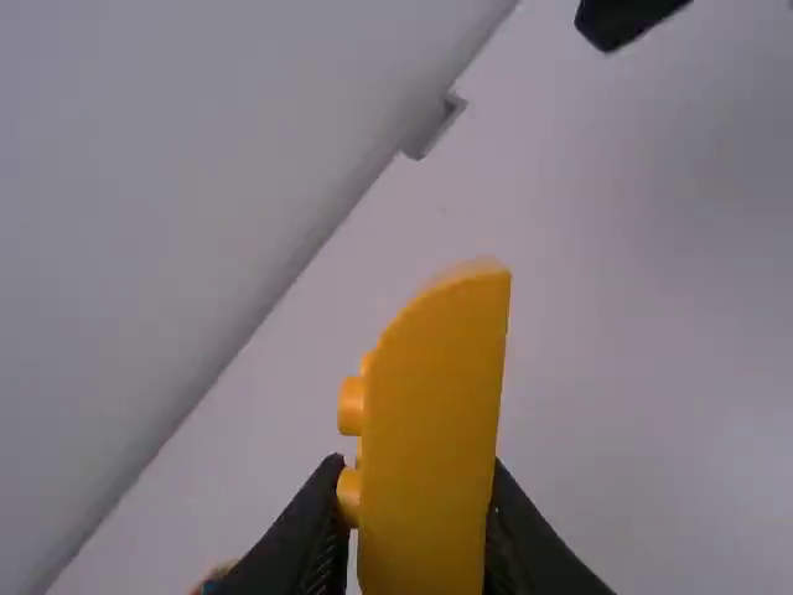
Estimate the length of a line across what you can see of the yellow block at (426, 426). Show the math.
True size ≈ 2.3 cm
Edge pixels: (339, 418), (495, 433)
Size in pixels = √((495 − 339)² + (433 − 418)²) = 157 px
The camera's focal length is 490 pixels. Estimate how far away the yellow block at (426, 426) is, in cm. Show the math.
Depth = focal length × true size ÷ size in pixels = 490 × 2.3 ÷ 157 = 7.2 cm
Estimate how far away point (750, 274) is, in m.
0.252
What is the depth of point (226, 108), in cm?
35.9
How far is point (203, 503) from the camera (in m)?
0.412
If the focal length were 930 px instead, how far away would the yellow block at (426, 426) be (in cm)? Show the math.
Depth = focal length × true size ÷ size in pixels = 930 × 2.3 ÷ 157 = 13.6 cm
